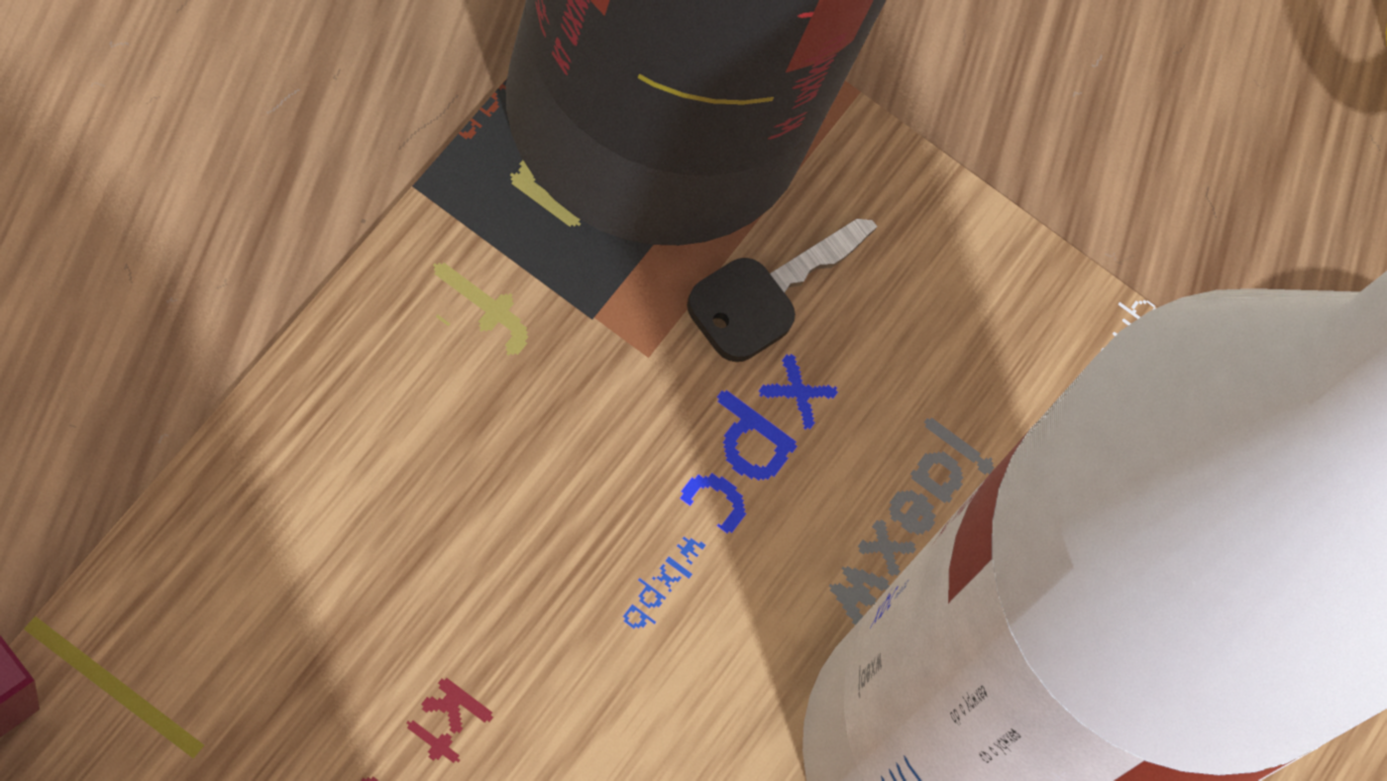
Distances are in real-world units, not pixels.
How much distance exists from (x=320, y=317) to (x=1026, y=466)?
22.1 cm

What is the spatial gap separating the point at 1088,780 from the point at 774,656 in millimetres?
143

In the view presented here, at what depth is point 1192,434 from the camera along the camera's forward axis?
409 millimetres

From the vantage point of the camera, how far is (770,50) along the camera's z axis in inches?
21.68

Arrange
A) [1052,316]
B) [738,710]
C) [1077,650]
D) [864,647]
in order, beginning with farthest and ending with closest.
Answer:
1. [1052,316]
2. [738,710]
3. [864,647]
4. [1077,650]

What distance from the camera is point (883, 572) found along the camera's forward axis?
2.045 ft

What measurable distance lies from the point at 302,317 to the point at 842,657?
0.490 feet

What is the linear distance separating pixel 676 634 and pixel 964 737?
0.394 feet

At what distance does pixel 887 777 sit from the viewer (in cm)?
54.8

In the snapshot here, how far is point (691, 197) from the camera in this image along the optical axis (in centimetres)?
61.8

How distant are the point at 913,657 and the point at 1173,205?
20.3 centimetres

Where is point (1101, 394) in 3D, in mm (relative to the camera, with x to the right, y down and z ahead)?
(66, 1, 433)

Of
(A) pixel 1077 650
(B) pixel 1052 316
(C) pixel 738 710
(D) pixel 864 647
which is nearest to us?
(A) pixel 1077 650

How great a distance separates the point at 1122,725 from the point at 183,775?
225 mm

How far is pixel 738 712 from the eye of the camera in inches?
23.81

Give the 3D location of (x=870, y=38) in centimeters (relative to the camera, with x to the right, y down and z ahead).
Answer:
(4.5, -8.9, 67.6)

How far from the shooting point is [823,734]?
58.5cm

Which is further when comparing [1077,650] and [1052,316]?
[1052,316]

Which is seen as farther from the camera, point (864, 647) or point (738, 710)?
point (738, 710)

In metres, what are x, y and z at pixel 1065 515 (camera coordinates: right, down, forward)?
(0.060, 0.020, 0.431)

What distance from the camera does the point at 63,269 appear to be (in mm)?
614

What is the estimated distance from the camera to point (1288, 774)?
0.62 metres
